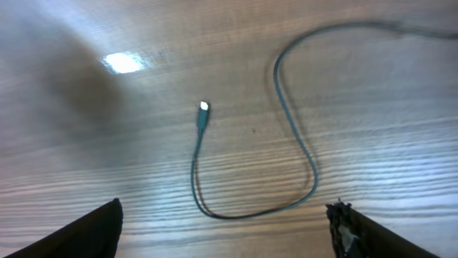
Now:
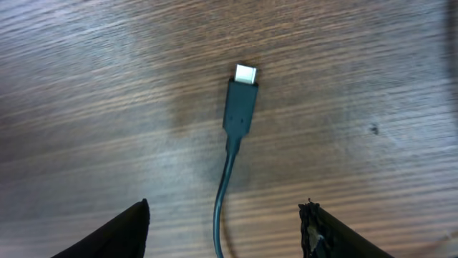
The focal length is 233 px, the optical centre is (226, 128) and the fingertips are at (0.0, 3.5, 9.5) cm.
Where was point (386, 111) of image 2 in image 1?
[256, 123]
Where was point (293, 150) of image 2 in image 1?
[224, 137]
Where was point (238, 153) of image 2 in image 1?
[202, 138]
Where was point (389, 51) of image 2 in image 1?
[252, 102]
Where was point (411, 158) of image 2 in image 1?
[271, 144]
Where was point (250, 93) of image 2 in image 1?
[206, 113]
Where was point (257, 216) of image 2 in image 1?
[211, 170]
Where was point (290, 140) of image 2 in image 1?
[223, 133]
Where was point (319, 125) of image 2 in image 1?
[233, 127]
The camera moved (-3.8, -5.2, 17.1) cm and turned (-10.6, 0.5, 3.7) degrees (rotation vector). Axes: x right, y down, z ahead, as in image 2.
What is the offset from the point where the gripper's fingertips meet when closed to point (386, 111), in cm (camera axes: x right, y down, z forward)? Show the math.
Match in image 1: (256, 123)
Lens distortion: small
With the camera's turn undone = (256, 123) rotated by (10.6, -0.5, -3.7) degrees = (253, 77)
Shift in x = 253 - 386 = -133 px
Pixels from centre = 253 - 226 = 27 px
Depth = (focal length · move right - pixels from centre · move ahead) / shift = (233 · (-3.8) - 27 · 17.1) / (-133) = (-885.4 - 461.7) / (-133) = -1347.1 / (-133) = 10.1 cm
Right of the camera = (x - centre x) · depth / focal length = (386 - 226) · 10.1 / 233 = 6.9 cm
Down from the camera = (y - centre y) · depth / focal length = (111 - 128) · 10.1 / 233 = -0.7 cm
From the fingertips = (right, down, depth) - fingertips = (6.9, -0.7, 10.1) - (0.0, 3.5, 9.5) = (6.9, -4.2, 0.6) cm
If I closed now, would that point be between the fingertips? no
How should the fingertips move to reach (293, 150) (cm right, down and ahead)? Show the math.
Match in image 1: (224, 137)
Lens distortion: small
With the camera's turn undone = (224, 137) rotated by (10.6, -0.5, -3.7) degrees = (221, 94)
Shift in x = 221 - 293 = -72 px
Pixels from centre = 221 - 226 = -5 px
Depth = (focal length · move right - pixels from centre · move ahead) / shift = (233 · (-3.8) - (-5) · 17.1) / (-72) = (-885.4 - (-85.5)) / (-72) = -799.9 / (-72) = 11.1 cm
Right of the camera = (x - centre x) · depth / focal length = (293 - 226) · 11.1 / 233 = 3.2 cm
Down from the camera = (y - centre y) · depth / focal length = (150 - 128) · 11.1 / 233 = 1.0 cm
From the fingertips = (right, down, depth) - fingertips = (3.2, 1.0, 11.1) - (0.0, 3.5, 9.5) = (3.2, -2.5, 1.6) cm
If I closed now, would that point be between the fingertips? no
